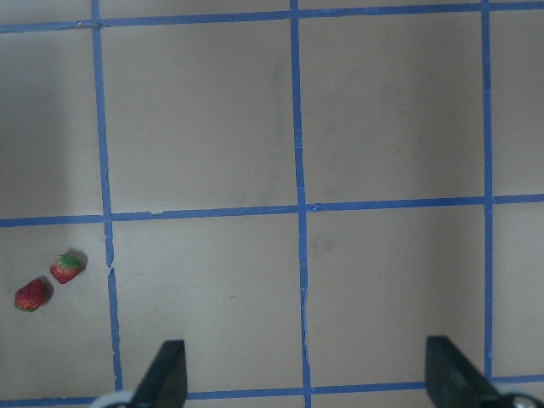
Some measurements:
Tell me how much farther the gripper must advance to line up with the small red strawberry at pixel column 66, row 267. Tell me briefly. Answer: 12.0 inches ahead.
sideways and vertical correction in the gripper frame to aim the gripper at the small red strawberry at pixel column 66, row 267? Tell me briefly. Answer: Move 10.3 inches to the left and 1.9 inches down.
